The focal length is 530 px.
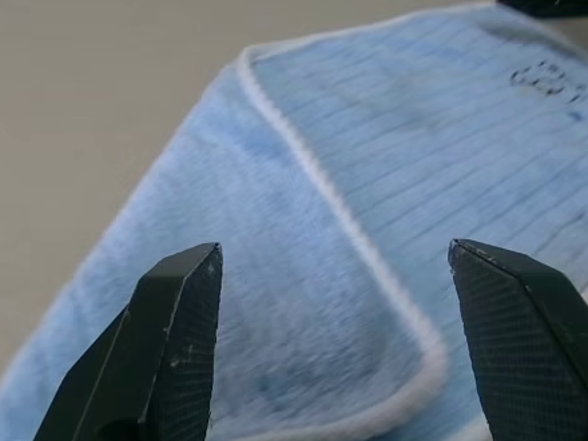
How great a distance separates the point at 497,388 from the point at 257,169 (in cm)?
15.6

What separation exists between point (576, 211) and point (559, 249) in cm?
2.8

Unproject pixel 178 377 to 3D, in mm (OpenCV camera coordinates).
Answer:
(-16, 21, 72)

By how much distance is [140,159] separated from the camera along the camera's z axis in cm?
24.2

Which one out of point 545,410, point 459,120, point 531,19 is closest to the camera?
point 545,410

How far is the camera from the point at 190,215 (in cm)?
20.2

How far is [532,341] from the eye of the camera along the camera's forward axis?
0.073 m

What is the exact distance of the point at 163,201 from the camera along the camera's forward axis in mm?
207

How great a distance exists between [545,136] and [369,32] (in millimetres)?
140

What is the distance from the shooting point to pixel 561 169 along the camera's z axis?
24.8 centimetres

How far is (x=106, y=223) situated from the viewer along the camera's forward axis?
0.690 ft

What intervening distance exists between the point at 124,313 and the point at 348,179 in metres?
0.170

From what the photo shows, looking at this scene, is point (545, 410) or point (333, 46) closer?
point (545, 410)

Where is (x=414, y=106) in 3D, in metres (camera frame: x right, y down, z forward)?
(0.067, -0.064, 0.294)

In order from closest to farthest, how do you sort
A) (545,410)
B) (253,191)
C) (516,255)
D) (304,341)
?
(545,410)
(516,255)
(304,341)
(253,191)

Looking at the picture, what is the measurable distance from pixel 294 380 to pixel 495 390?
0.252 feet

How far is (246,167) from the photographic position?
22.5 centimetres

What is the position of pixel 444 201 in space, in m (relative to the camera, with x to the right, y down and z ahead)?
(0.064, -0.008, 0.226)

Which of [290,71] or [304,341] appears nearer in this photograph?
[304,341]

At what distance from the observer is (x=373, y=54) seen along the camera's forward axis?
33.2cm

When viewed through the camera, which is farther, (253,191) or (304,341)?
(253,191)

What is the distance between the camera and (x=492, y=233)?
8.36 inches

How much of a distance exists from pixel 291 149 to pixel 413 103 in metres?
0.098
